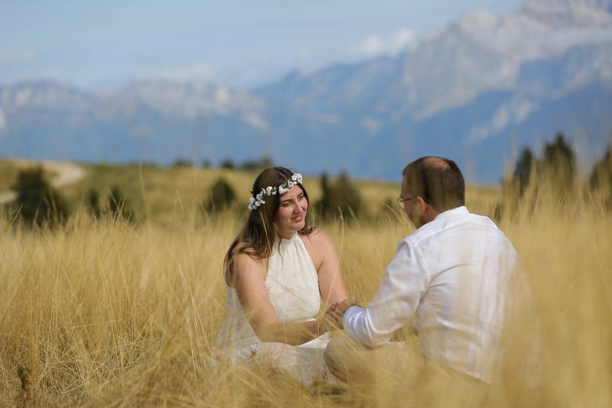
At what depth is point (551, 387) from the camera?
6.77 feet

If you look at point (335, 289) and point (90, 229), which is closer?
point (335, 289)

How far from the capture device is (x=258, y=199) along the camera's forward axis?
12.9 ft

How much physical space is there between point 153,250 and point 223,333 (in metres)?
2.13

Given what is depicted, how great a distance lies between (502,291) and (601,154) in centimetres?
184

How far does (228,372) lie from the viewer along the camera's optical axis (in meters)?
2.81

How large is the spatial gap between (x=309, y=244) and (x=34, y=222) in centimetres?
236

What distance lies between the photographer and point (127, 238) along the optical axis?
16.4 ft

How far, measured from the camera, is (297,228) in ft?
13.2

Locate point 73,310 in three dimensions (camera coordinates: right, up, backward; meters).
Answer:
(-1.38, -0.63, -4.14)

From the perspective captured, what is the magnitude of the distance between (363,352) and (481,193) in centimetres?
274

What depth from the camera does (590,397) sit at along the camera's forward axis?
6.43ft

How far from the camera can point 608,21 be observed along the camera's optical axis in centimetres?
506

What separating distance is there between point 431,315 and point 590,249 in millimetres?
759

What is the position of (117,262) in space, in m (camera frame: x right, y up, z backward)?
(-1.19, -0.37, -4.43)

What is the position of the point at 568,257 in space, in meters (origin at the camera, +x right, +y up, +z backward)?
(1.20, -0.24, -3.22)

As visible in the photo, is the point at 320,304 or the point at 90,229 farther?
the point at 90,229

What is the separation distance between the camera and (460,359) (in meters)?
2.71

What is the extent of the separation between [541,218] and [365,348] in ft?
5.75

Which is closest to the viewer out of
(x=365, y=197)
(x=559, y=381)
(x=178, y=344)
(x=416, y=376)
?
(x=559, y=381)

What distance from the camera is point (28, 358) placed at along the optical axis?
358 centimetres

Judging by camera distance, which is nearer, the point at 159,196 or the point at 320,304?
the point at 320,304

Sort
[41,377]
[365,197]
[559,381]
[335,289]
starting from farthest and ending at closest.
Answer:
[365,197]
[335,289]
[41,377]
[559,381]
